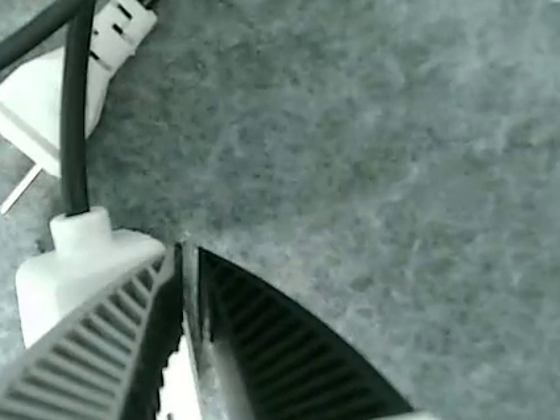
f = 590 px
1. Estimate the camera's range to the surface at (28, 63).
11.6 cm
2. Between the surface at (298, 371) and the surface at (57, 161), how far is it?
6.4 cm
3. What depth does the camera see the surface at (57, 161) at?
11.9 cm
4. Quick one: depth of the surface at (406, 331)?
13.9 cm
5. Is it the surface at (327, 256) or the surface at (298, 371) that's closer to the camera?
the surface at (298, 371)
